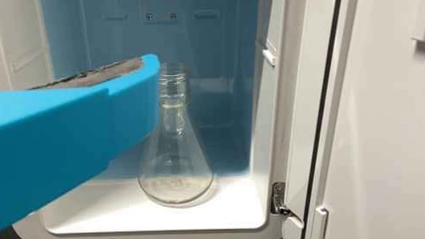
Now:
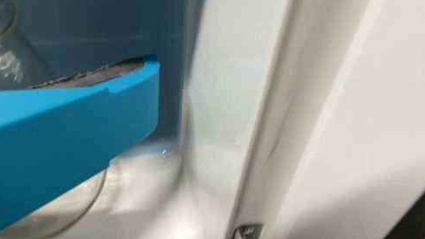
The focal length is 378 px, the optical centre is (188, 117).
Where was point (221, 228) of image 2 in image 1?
[267, 188]
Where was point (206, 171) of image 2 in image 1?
[262, 169]
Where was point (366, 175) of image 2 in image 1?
[305, 137]
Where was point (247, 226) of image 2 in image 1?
[278, 183]
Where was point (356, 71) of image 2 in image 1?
[298, 104]
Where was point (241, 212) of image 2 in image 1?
[274, 175]
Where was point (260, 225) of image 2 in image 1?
[284, 183]
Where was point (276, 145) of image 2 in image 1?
[283, 138]
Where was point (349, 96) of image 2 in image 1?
[298, 112]
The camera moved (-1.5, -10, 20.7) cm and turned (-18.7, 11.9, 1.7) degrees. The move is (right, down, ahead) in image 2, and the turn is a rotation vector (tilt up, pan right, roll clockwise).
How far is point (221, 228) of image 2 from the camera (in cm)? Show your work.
Match in image 1: (267, 188)
Lens distortion: small
Without the rotation = (267, 188) rotated by (18.7, -11.9, -1.7) degrees = (187, 62)
Shift in y = 62 - 228 = -166 px
Pixels from centre = 62 - 117 = -55 px
Depth = (focal length * move down - pixels from centre * move ahead) / shift = (378 * (-10) - (-55) * 20.7) / (-166) = (-3780 - (-1138.5)) / (-166) = -2641.5 / (-166) = 15.9 cm
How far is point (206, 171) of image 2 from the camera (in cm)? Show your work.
Match in image 1: (262, 169)
Lens distortion: small
Without the rotation = (262, 169) rotated by (18.7, -11.9, -1.7) degrees = (182, 43)
Shift in y = 43 - 171 = -128 px
Pixels from centre = 43 - 117 = -74 px
Depth = (focal length * move down - pixels from centre * move ahead) / shift = (378 * (-10) - (-74) * 20.7) / (-128) = (-3780 - (-1531.8)) / (-128) = -2248.2 / (-128) = 17.6 cm
